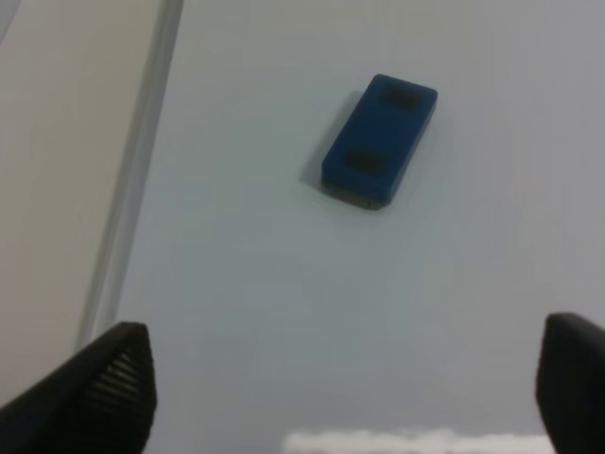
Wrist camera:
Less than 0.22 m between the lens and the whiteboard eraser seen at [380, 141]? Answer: no
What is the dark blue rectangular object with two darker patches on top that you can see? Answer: It is a block-shaped object that looks like a whiteboard eraser.
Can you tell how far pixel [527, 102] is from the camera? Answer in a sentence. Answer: In this image, the depth of pixel [527, 102] is roughly 0.451 m.
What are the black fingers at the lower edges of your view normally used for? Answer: Gripping and holding objects
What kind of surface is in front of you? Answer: A smooth, pale grey-white surface
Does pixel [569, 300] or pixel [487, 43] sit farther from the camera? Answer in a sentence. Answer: Of pixel [569, 300] and pixel [487, 43], the more distant from the viewpoint is pixel [487, 43].
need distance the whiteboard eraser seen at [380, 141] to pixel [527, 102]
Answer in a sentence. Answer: The vector from the whiteboard eraser seen at [380, 141] to pixel [527, 102] has a length of 0.141 m.
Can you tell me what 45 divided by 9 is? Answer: Five
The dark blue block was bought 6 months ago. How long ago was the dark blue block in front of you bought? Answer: 6 months ago
